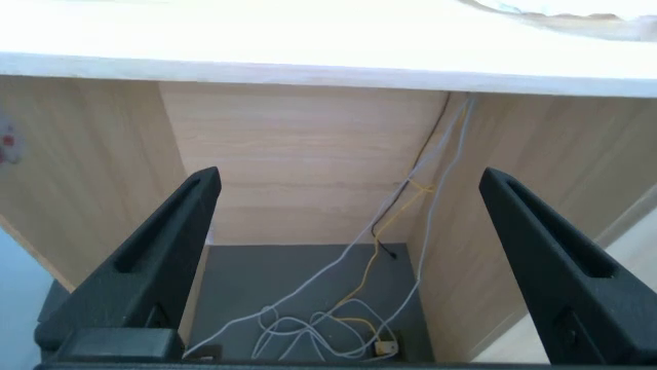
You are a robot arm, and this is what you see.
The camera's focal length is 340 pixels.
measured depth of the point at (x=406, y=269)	120.9 cm.
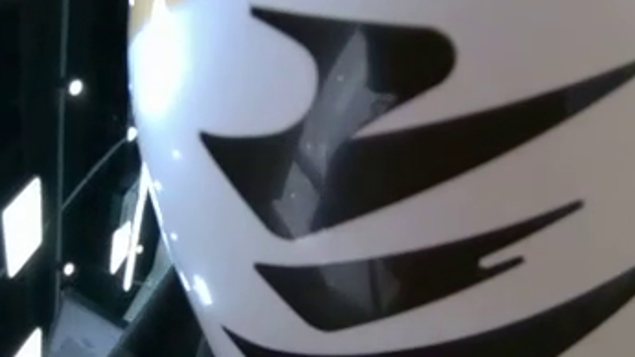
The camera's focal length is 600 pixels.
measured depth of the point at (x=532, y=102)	4.9 cm.
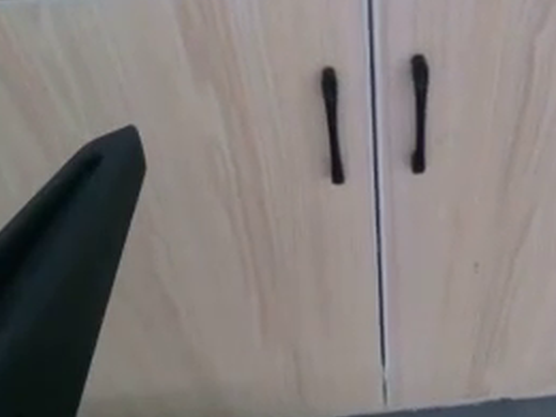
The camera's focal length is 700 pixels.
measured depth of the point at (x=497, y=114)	61.8 cm.
